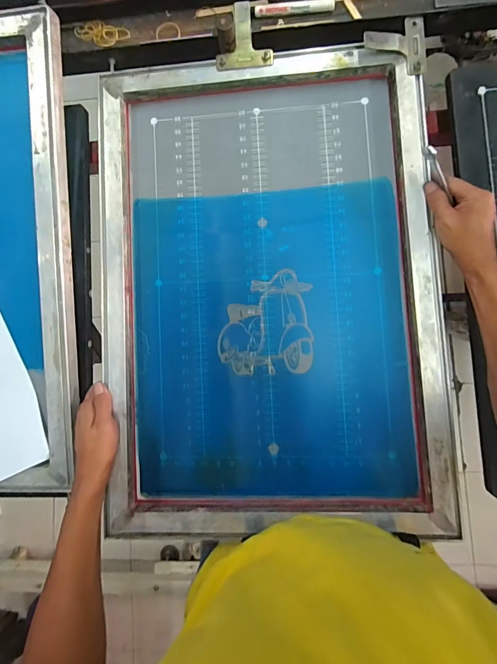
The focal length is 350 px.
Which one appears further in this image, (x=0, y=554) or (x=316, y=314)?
(x=0, y=554)

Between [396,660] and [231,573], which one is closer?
[396,660]

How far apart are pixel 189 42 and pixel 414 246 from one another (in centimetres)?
46.3

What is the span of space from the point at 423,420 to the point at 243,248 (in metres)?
0.334

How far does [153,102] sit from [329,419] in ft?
1.767

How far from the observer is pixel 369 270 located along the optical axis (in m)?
0.501

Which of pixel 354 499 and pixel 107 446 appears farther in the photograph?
pixel 354 499

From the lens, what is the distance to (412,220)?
468mm

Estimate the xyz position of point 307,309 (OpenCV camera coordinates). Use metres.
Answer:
(0.084, -0.040, 0.512)

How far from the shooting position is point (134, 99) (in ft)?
1.585

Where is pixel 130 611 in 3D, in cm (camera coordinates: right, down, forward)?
(-46.9, 105.8, 157.3)

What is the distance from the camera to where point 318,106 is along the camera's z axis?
0.483m

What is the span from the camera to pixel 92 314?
0.552 m

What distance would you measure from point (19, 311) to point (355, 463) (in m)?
0.532

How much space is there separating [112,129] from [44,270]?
23.1 centimetres

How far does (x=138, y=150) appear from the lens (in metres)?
0.504

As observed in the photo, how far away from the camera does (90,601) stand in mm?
439

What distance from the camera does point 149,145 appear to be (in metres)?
0.502

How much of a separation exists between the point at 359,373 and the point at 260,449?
17.5 cm

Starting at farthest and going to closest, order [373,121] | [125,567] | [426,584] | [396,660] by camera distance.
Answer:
[125,567] → [373,121] → [426,584] → [396,660]

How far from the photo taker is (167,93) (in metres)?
0.479

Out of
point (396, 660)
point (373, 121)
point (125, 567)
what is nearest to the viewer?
point (396, 660)

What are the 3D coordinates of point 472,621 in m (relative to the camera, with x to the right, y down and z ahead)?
(0.136, 0.171, 0.253)
